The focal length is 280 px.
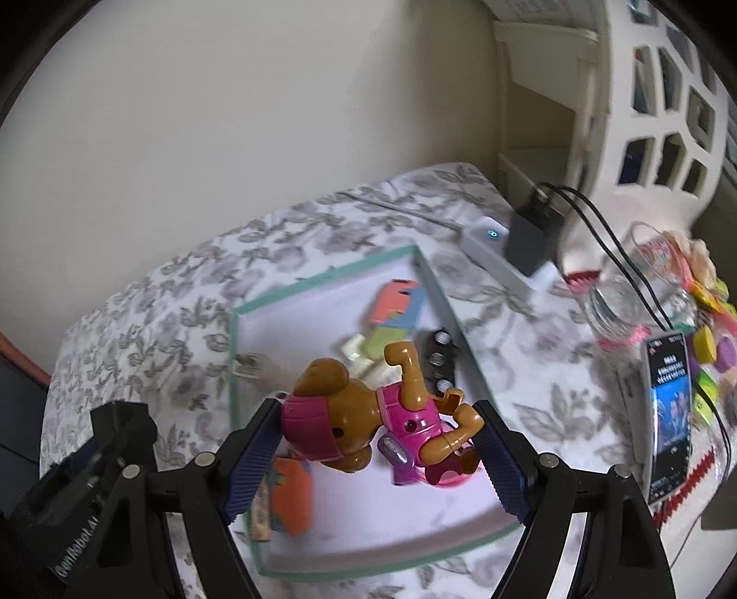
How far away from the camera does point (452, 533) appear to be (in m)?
0.18

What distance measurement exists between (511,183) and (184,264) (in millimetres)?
646

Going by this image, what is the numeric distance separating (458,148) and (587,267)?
0.32 metres

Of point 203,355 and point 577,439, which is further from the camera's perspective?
point 203,355

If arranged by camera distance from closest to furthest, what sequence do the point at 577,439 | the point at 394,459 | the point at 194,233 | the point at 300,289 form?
the point at 394,459
the point at 577,439
the point at 300,289
the point at 194,233

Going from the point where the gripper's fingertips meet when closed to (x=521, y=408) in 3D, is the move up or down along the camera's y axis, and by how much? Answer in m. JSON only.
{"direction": "down", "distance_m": 0.039}

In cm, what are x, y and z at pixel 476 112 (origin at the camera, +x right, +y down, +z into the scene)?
(18.4, -38.3, 38.2)

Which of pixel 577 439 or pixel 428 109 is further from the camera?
pixel 428 109

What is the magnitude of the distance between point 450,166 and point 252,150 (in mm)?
344

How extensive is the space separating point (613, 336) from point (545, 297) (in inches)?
3.95

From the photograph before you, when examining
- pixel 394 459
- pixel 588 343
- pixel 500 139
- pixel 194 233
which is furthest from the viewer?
pixel 194 233

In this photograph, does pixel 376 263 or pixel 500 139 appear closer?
pixel 376 263

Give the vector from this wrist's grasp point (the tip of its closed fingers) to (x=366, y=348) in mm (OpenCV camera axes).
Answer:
(-7, -17, 107)

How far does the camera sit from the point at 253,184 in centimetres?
42.7

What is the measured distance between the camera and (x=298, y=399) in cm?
10.2

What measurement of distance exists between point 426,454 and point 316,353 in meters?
0.21

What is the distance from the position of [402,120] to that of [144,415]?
514 mm

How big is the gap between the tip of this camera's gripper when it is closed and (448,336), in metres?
0.13

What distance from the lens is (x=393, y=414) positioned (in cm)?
10.3

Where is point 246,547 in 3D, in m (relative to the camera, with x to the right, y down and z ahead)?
(-0.127, 0.221, 0.196)

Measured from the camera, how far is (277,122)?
1.160 ft

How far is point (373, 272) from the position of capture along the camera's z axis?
0.33 metres

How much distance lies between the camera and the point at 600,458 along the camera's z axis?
0.18 meters

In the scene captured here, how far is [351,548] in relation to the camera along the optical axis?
186 millimetres

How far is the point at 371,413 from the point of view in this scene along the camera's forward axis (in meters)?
0.10

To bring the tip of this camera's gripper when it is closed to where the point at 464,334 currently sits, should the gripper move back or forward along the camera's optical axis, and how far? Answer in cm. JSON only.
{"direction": "forward", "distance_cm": 10.9}

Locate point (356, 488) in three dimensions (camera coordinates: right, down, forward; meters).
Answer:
(-0.015, 0.140, 0.215)
